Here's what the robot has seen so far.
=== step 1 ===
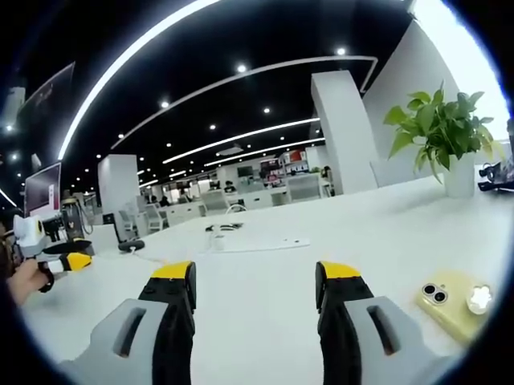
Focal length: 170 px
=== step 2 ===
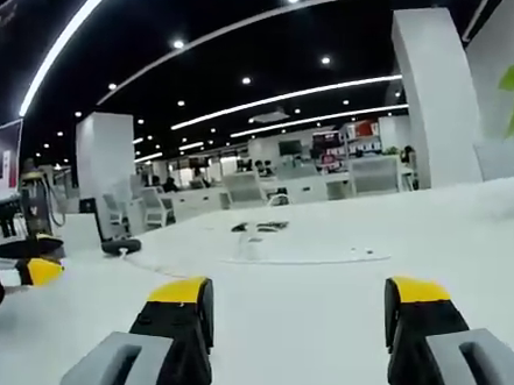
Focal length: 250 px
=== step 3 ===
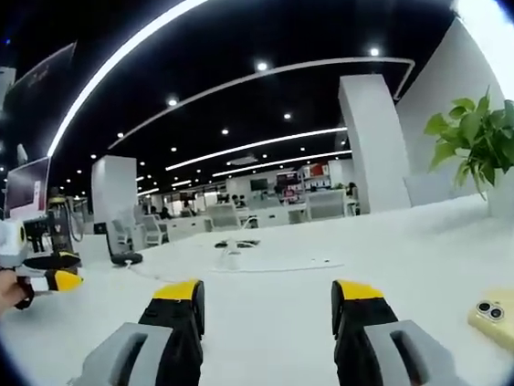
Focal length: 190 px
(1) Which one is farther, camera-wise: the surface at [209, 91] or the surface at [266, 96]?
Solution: the surface at [266, 96]
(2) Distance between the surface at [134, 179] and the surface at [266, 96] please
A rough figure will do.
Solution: 3.8 meters
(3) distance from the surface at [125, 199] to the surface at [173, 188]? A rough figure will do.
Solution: 1.5 meters
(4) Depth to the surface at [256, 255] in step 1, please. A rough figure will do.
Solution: 0.4 meters
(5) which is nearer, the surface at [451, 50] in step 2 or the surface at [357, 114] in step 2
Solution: the surface at [451, 50] in step 2
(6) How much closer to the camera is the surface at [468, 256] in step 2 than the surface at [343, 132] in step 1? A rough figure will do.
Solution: 1.9 meters
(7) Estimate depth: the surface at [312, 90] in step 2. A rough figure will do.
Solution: 4.3 meters
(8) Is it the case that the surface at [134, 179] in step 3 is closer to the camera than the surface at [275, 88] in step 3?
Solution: no
